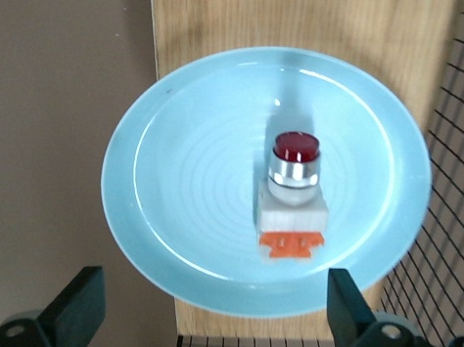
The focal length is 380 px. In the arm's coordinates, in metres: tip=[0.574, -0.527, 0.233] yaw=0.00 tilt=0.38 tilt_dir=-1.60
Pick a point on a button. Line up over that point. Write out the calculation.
Button: at (294, 191)
Where the gripper would land: (224, 187)
Error right in the image ≈ 0.039 m
Error up in the image ≈ 0.016 m
Image right, in the arm's axes = (cos(yaw), sin(yaw)) = (cos(0.00), sin(0.00)) = (1.000, 0.000)
Image up, in the arm's axes = (-sin(yaw), cos(yaw)) = (0.000, 1.000)
Move = error right × image right + error up × image up = 0.039 × (1.000, 0.000) + 0.016 × (0.000, 1.000) = (0.039, 0.016) m
Goal = tip + move = (0.574, -0.527) + (0.039, 0.016) = (0.613, -0.511) m
Length of the move = √(0.039² + 0.016²) = 0.042 m
Already lined up (within 0.02 m)? 0.042 ≥ 0.02, so no
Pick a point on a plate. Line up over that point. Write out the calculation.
Plate: at (189, 191)
Where the gripper would land: (224, 187)
Error right in the image ≈ -0.022 m
Error up in the image ≈ -0.003 m
Image right, in the arm's axes = (cos(yaw), sin(yaw)) = (cos(0.00), sin(0.00)) = (1.000, 0.000)
Image up, in the arm's axes = (-sin(yaw), cos(yaw)) = (0.000, 1.000)
Move = error right × image right + error up × image up = -0.022 × (1.000, 0.000) + (-0.003) × (0.000, 1.000) = (-0.022, -0.003) m
Goal = tip + move = (0.574, -0.527) + (-0.022, -0.003) = (0.552, -0.530) m
Length of the move = √((-0.022)² + (-0.003)²) = 0.022 m
Already lined up (within 0.02 m)? 0.022 ≥ 0.02, so no
